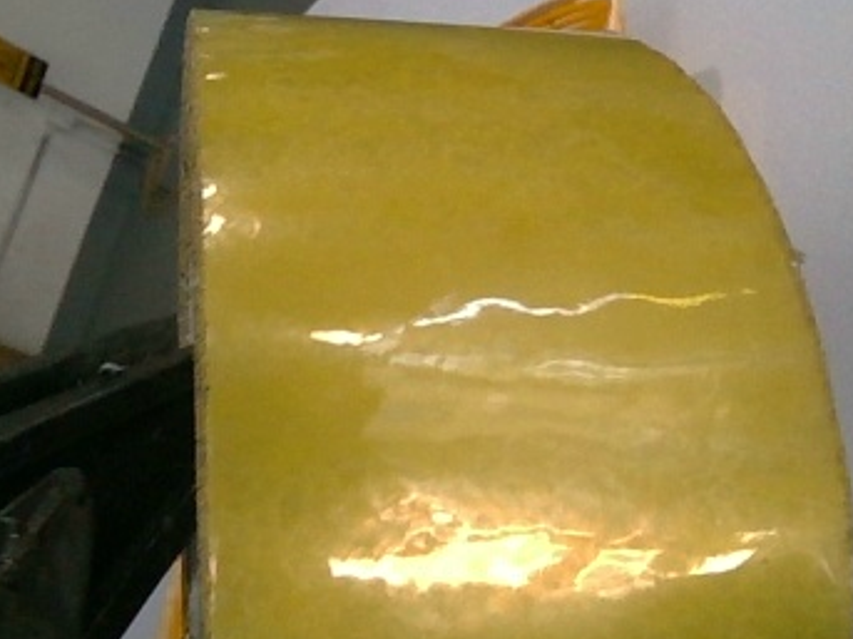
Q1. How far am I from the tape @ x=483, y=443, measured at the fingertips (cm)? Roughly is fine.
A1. 2

